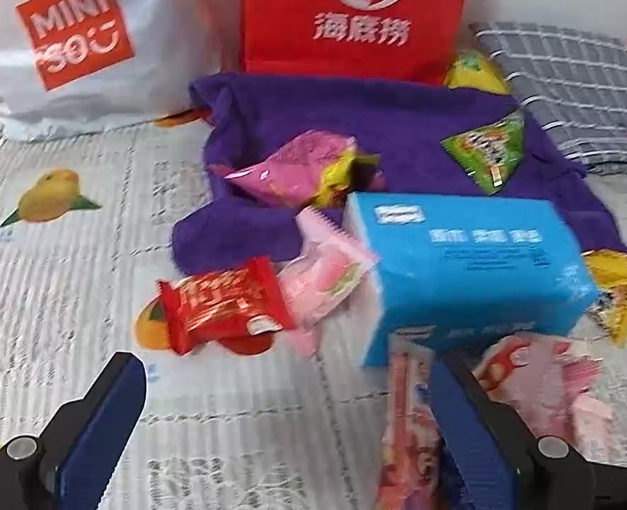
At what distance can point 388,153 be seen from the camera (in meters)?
0.392

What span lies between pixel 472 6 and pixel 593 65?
0.217 metres

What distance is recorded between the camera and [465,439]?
87 millimetres

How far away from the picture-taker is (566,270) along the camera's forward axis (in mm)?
238

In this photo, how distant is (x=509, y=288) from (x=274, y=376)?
0.458 feet

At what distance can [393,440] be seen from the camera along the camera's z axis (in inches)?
7.77

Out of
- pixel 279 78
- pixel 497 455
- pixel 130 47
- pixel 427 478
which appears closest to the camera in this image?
pixel 497 455

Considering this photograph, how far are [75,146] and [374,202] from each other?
28.6cm

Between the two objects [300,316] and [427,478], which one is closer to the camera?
[427,478]

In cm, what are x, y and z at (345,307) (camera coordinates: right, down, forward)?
(2.0, 3.3, 27.3)

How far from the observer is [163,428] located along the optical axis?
0.673 feet

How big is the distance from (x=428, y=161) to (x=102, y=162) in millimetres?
296

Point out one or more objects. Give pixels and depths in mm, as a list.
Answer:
- boxy blue tissue pack (472, 277): 224 mm

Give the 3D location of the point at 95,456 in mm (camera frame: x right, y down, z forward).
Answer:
(-44, 41, 74)

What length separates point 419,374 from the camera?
0.215 meters

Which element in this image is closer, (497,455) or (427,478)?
(497,455)

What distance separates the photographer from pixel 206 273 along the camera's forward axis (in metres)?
0.251

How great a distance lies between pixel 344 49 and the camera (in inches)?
15.95
